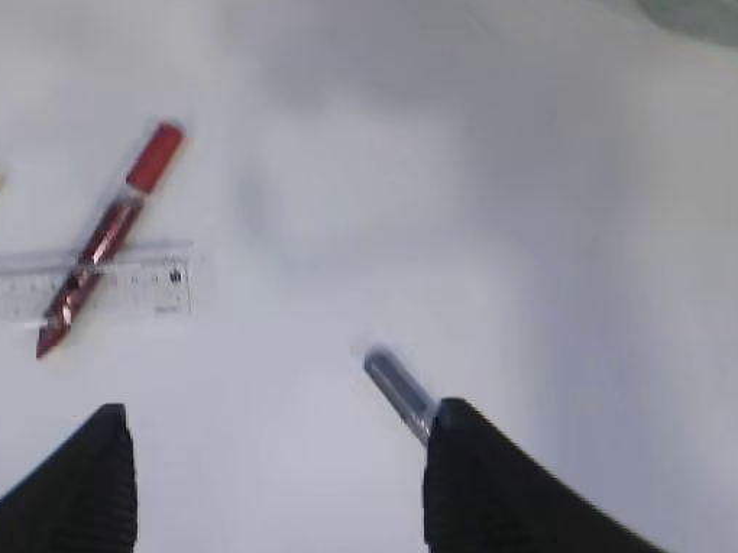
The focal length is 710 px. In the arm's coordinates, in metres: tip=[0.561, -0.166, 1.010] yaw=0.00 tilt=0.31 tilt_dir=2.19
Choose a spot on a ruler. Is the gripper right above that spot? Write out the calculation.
Ruler: pixel (142, 285)
Spot straight below the gripper: (348, 248)
Offset right in the picture ~ -0.099 m
Offset up in the picture ~ -0.021 m
Picture right, in the arm's axes = (cos(yaw), sin(yaw)) = (cos(0.00), sin(0.00)) = (1.000, 0.000)
Picture up, in the arm's axes = (-sin(yaw), cos(yaw)) = (0.000, 1.000)
Move = offset right * picture right + offset up * picture up = -0.099 * (1.000, 0.000) + (-0.021) * (0.000, 1.000) = (-0.099, -0.021) m
New position = tip + move = (0.561, -0.166) + (-0.099, -0.021) = (0.462, -0.187) m
Length of the move = sqrt((-0.099)**2 + (-0.021)**2) = 0.101 m
Lined up (within 0.02 m)? 0.101 >= 0.02, so no
